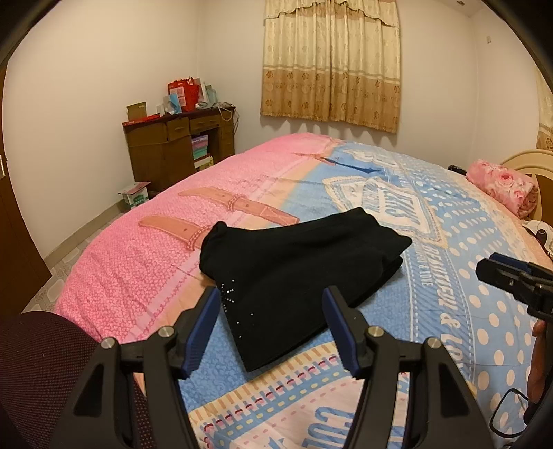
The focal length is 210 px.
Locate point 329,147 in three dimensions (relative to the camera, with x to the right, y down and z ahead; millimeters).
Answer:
(300, -440, 966)

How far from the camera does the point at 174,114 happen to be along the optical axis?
1.395 meters

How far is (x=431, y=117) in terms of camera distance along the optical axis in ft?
4.800

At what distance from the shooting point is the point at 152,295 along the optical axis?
239mm

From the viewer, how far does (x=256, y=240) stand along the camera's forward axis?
26.6cm

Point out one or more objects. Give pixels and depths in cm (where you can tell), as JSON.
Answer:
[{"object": "brown desk", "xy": [176, 152], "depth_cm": 156.0}, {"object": "curtain", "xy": [332, 62], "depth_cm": 153.0}, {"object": "pink floral pillow", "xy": [501, 187]}]

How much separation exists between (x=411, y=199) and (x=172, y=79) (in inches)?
99.11

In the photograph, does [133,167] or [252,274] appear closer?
[252,274]

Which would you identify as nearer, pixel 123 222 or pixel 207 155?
pixel 123 222

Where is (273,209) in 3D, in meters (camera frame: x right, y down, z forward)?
(0.006, -0.051, 0.411)

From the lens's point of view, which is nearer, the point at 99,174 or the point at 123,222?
the point at 123,222

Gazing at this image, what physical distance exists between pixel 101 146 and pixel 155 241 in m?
1.785

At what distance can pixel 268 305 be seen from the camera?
21.2 centimetres

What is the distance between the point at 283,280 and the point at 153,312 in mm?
169

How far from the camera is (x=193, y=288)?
25.4cm

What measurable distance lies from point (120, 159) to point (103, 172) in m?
0.226

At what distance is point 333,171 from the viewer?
64.0 cm

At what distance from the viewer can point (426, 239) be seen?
36.2 centimetres
